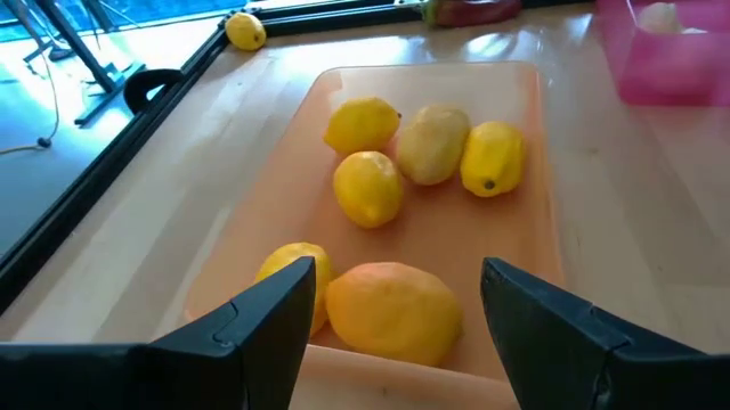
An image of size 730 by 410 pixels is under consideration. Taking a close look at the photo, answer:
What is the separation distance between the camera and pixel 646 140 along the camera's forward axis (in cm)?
30.3

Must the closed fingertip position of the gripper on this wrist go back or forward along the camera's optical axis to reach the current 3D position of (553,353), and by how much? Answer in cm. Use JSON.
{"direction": "back", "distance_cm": 3.8}

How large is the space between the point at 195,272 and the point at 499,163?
24.3 centimetres

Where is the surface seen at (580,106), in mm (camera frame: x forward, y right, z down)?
(347, 200, -97)

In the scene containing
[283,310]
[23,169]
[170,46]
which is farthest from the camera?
[170,46]

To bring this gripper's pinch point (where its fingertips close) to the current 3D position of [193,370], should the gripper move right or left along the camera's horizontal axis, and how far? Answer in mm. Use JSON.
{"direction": "left", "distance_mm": 31}

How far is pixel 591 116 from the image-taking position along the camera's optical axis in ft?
1.096

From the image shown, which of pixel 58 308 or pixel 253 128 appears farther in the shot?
pixel 253 128

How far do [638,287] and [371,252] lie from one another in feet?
0.557

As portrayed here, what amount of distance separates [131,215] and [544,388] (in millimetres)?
379

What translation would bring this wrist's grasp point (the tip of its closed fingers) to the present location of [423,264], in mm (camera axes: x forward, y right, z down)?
(147, 28, 20)

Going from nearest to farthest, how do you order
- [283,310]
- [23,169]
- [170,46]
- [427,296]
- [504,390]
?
[283,310], [504,390], [427,296], [23,169], [170,46]

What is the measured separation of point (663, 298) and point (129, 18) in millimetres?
4372

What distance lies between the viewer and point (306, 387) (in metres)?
0.217

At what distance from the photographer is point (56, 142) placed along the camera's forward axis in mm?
2331

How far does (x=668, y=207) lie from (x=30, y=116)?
362.5 cm

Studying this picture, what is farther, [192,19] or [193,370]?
[192,19]

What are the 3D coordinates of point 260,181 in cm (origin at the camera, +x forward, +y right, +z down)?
(25.1, -7.3, -1.9)

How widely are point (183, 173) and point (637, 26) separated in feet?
1.421

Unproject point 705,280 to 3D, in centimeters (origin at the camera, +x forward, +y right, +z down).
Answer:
(21.8, 20.2, 4.3)

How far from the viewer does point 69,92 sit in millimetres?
2817

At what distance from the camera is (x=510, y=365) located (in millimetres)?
89

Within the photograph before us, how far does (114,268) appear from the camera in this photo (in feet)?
1.004

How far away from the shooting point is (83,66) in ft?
10.022

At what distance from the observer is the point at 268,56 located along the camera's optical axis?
539 millimetres

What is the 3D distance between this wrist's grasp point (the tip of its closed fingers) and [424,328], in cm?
8.3

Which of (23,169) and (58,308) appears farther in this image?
(23,169)
